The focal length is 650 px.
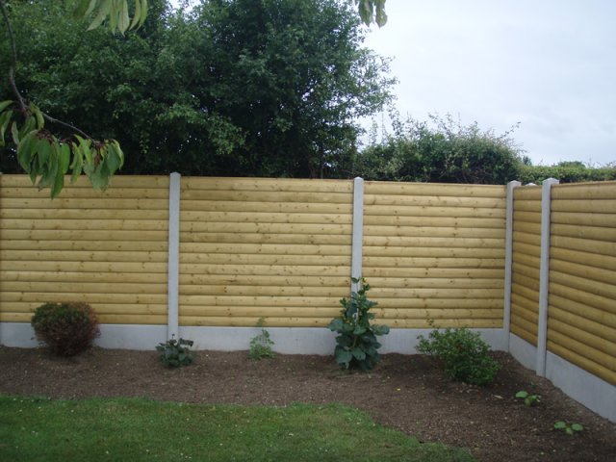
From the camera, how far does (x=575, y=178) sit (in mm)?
10602

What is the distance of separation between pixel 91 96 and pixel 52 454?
4592 millimetres

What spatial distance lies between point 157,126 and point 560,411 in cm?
546

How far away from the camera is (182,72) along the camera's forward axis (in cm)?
795

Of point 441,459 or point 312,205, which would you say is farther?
point 312,205

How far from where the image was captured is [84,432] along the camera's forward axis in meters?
5.39

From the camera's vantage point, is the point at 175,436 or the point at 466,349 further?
the point at 466,349

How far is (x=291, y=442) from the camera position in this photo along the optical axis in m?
5.23

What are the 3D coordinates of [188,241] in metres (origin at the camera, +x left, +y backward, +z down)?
(1.46, -7.87, 0.12)

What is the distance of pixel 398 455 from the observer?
4961 millimetres

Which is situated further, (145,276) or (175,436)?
(145,276)

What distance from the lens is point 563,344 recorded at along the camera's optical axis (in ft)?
21.4

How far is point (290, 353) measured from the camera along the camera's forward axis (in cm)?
798

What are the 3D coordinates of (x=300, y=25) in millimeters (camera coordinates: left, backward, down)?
(91, -8148, -2591)

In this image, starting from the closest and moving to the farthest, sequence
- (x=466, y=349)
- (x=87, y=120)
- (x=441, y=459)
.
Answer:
1. (x=441, y=459)
2. (x=466, y=349)
3. (x=87, y=120)

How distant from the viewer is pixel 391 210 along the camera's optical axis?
797 cm

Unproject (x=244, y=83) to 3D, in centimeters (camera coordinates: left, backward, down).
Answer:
(80, -820, -188)

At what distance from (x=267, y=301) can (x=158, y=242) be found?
4.96 feet

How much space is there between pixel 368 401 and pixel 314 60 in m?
4.24

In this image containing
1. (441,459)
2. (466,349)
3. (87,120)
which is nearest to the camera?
(441,459)

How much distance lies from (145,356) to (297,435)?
3.02 meters

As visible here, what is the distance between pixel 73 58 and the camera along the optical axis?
816 cm

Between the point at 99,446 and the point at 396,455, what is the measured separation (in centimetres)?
233
